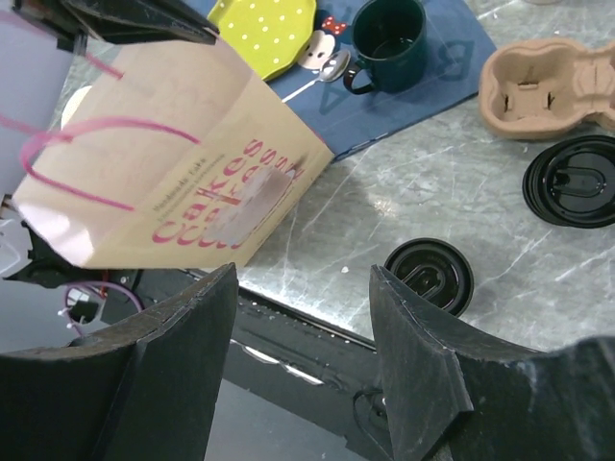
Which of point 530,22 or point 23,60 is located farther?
point 23,60

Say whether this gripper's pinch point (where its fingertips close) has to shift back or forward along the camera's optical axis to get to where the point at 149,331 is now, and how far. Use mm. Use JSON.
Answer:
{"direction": "back", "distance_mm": 66}

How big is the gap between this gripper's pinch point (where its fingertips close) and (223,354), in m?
0.041

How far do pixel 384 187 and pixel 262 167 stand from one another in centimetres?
18.0

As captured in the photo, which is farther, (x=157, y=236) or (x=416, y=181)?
(x=416, y=181)

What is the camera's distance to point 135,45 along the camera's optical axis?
27.9 cm

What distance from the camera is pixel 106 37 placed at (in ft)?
0.853

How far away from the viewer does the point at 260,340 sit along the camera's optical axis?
0.522 m

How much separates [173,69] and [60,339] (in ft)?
1.920

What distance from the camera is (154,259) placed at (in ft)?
1.192

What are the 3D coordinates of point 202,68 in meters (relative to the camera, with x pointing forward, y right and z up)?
(0.285, -0.086, 0.121)

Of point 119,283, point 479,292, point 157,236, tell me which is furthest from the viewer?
point 119,283

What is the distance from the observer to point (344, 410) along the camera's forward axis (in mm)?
470

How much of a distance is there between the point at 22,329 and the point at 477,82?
851 mm

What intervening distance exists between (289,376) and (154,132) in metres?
0.354

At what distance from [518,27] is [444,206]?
0.810 ft

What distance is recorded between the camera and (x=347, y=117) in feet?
1.732

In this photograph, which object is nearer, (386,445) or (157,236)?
(157,236)

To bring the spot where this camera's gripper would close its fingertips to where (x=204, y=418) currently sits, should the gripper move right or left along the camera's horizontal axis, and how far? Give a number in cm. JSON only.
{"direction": "left", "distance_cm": 2.7}

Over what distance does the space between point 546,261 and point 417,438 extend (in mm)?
419

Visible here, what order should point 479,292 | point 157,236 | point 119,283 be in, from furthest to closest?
point 119,283 > point 479,292 > point 157,236

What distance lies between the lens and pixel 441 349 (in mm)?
71

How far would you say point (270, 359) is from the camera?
0.512 metres

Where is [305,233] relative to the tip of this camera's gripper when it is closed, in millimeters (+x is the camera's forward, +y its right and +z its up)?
(378, -9, 11)

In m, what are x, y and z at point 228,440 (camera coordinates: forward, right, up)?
(0.515, -0.120, -0.292)

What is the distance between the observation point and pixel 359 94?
49.9 cm

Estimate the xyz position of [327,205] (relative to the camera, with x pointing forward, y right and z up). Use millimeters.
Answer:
(523, 17, 32)
